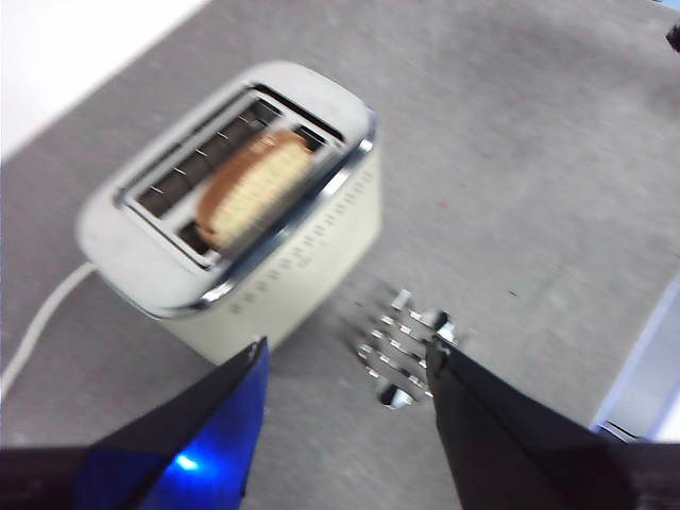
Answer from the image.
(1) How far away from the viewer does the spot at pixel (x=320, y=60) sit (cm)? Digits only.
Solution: 70.4
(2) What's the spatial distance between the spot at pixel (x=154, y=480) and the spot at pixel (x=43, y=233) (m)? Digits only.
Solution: 0.647
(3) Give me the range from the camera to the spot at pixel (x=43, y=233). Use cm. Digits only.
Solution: 60.8
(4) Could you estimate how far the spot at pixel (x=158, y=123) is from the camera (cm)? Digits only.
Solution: 67.0
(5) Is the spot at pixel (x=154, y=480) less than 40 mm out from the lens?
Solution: no
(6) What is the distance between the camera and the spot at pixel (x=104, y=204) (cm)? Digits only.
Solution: 39.9
